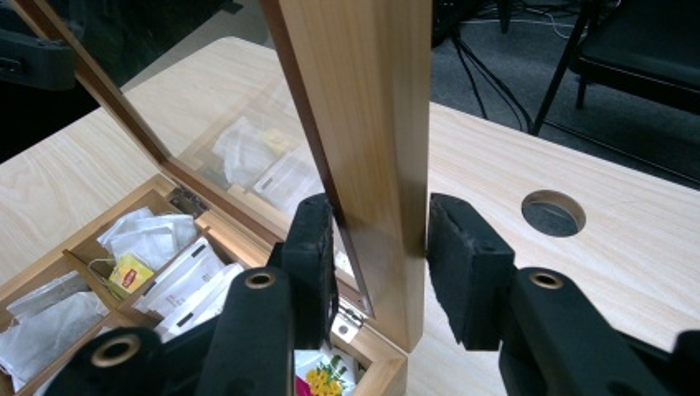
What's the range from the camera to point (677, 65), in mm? The camera is 733 millimeters from point (677, 65).
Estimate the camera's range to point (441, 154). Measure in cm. The camera is 36.2 centimeters from point (441, 154).
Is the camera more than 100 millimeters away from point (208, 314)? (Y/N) Y.
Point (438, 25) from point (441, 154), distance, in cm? They're about 144.6 centimeters apart.
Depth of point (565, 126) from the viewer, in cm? Close to 123.8 centimeters.
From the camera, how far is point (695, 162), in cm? Depth: 107.4 centimeters.
